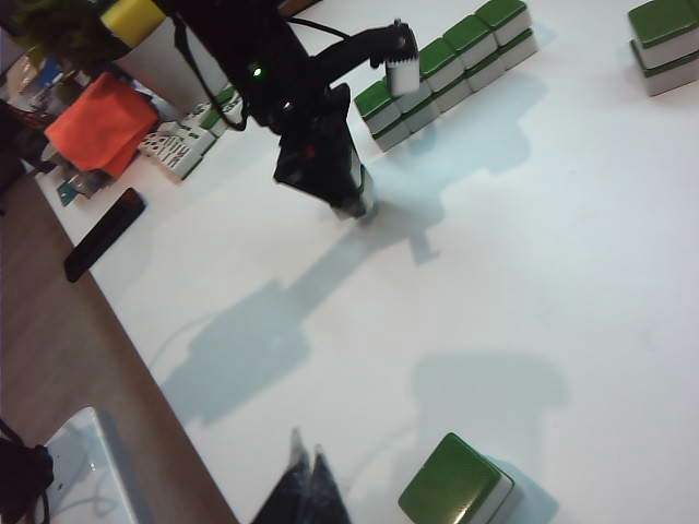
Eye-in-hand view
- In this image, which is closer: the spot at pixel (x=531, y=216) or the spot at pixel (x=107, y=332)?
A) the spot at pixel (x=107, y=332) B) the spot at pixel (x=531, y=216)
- B) the spot at pixel (x=531, y=216)
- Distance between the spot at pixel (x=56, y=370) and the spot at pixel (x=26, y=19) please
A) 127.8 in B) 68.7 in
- B) 68.7 in
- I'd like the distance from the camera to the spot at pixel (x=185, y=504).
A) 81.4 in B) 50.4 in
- B) 50.4 in
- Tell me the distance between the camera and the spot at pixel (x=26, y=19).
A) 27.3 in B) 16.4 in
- A) 27.3 in
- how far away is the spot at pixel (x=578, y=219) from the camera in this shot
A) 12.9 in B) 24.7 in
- A) 12.9 in
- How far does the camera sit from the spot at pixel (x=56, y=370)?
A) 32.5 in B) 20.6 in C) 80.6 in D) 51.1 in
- C) 80.6 in
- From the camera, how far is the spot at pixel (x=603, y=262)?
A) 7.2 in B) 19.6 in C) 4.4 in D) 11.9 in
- D) 11.9 in
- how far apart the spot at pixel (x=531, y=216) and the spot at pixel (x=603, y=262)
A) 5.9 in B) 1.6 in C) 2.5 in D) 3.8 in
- C) 2.5 in
